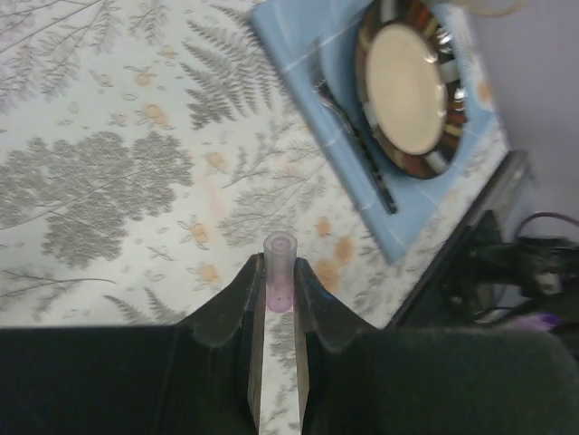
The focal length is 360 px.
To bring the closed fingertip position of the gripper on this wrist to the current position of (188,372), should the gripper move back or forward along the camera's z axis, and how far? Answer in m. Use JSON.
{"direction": "back", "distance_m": 0.108}

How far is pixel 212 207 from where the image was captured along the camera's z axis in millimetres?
293

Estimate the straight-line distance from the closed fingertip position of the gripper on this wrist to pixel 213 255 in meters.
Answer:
0.154

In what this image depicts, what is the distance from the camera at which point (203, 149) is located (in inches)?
11.40

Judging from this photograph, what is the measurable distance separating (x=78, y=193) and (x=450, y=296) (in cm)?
47.7

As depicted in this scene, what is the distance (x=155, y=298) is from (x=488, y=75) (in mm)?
673

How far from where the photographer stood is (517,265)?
0.479 meters

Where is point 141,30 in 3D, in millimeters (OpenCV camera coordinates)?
(-106, -142, 263)

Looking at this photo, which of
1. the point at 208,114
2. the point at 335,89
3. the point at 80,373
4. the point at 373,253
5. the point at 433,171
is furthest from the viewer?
the point at 433,171

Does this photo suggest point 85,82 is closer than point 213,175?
Yes

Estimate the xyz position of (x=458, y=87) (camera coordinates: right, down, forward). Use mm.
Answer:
(242, -183, 485)

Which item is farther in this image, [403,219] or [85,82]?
[403,219]

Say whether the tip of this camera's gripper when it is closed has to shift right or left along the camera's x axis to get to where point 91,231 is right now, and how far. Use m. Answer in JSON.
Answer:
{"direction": "left", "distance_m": 0.128}

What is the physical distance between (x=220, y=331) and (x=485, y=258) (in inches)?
21.24

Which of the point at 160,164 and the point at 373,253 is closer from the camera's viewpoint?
the point at 160,164

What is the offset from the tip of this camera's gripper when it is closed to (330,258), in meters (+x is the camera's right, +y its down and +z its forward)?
(0.052, 0.021, 0.221)

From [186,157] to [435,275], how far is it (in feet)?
1.204

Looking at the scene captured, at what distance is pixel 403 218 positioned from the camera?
1.422 feet

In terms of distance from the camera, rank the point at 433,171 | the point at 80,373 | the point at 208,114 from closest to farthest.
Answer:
the point at 80,373
the point at 208,114
the point at 433,171

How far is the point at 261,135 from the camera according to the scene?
0.324 metres

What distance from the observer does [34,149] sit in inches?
8.74

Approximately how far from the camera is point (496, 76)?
0.626 m

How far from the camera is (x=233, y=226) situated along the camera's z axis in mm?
305

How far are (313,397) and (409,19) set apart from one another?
0.485 metres

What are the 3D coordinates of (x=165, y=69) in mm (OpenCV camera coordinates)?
(-91, -117, 273)

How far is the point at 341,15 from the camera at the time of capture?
0.383 meters

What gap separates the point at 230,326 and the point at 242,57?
29.2 cm
